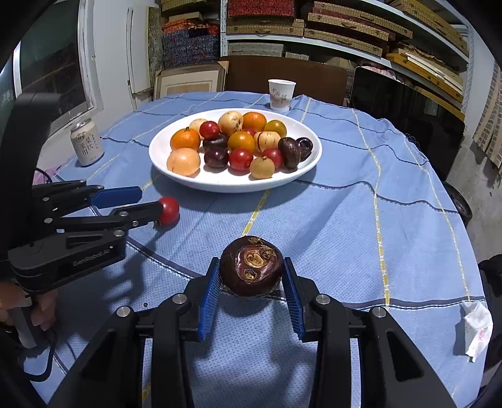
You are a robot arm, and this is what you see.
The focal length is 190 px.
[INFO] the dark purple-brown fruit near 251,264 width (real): 38mm
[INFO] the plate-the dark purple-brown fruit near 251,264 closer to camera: The dark purple-brown fruit
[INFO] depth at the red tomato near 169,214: 177mm
